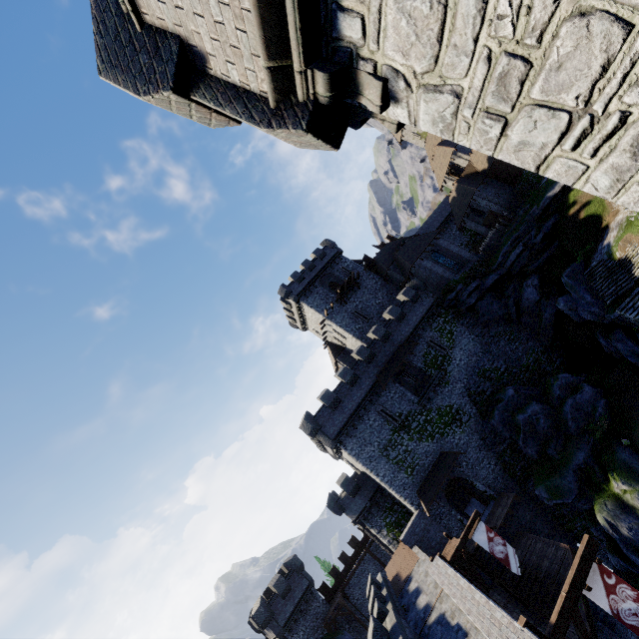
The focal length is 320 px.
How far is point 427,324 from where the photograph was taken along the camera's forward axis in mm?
35531

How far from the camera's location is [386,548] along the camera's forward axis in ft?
111

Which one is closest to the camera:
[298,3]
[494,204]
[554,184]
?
[298,3]

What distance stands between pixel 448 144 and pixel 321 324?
31192 mm

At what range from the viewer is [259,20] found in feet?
10.2

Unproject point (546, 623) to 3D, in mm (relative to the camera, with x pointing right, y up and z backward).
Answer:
(13008, -17411, -18297)

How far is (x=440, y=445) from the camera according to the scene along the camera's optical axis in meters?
30.0

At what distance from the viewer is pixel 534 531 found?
2644 cm

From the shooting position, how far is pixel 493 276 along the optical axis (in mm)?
34906

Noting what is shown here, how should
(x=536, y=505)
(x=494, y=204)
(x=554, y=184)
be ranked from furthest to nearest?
1. (x=494, y=204)
2. (x=554, y=184)
3. (x=536, y=505)

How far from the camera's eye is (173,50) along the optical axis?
414 centimetres

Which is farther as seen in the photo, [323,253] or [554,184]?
[323,253]

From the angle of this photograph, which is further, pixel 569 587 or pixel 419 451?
pixel 419 451

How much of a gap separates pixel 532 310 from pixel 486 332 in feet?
15.9

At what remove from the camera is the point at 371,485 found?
1292 inches

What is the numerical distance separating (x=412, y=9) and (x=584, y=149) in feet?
5.92

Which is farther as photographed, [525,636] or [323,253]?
[323,253]

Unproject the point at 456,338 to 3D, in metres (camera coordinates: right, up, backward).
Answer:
(14.84, -2.10, -34.53)

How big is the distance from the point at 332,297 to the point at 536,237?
78.6ft

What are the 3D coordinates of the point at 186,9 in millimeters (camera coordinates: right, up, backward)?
(-1529, 3557, -3666)

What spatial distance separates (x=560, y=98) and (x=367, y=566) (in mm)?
47708

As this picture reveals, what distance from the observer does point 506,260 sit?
34.1 metres

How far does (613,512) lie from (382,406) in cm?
1734
